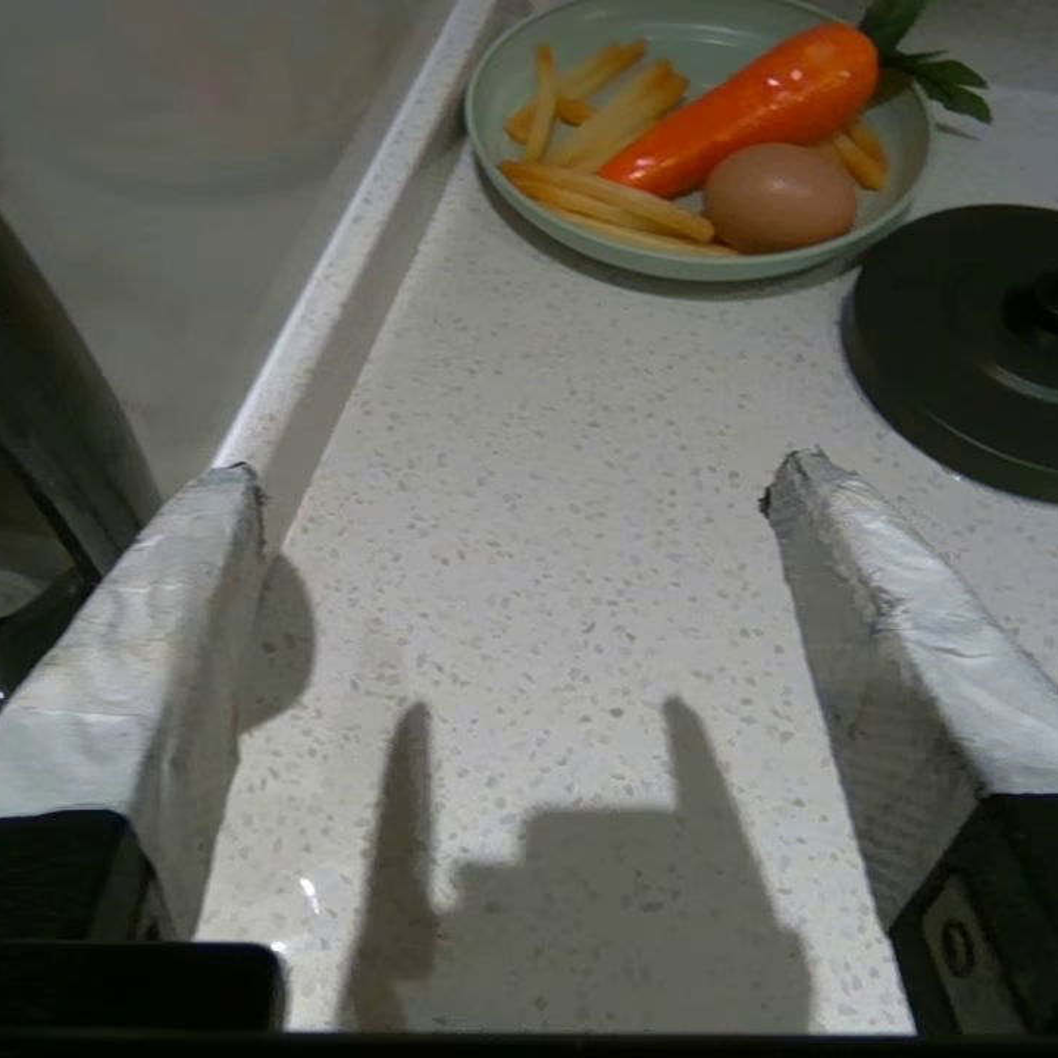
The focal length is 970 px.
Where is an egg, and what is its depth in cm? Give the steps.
Location: (781, 193)
Opposite edges: (706, 204), (855, 189)
Span in the image = √((855 - 706)² + (204 - 189)²) = 150 px
Real span ≈ 5.7 cm
Depth = focal length · real span / span in the image = 970 · 5.7 / 150 = 36.9 cm
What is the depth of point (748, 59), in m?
0.447
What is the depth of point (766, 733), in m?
0.292
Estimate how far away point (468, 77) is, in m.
0.422
